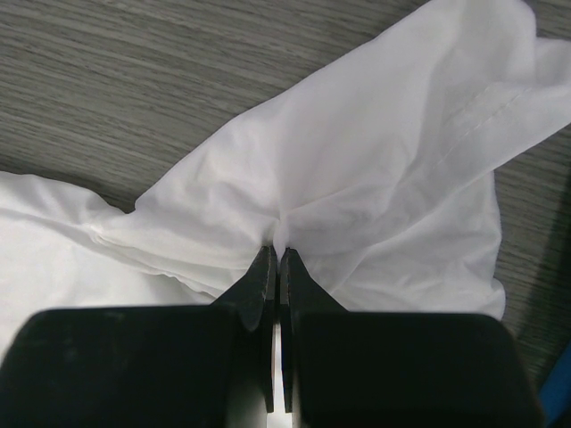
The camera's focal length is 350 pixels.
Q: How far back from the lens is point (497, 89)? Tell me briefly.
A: Looks like 12.3 centimeters.
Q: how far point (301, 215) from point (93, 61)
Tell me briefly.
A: Around 10.5 centimeters, point to point.
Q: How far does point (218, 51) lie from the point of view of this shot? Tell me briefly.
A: It's roughly 13.3 centimeters from the lens.
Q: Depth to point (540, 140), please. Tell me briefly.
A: Roughly 12.5 centimeters.
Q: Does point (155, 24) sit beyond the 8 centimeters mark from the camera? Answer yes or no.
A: yes
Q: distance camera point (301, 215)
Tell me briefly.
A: Somewhere near 14.5 centimeters.
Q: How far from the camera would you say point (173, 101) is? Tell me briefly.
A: That's 14.1 centimeters.
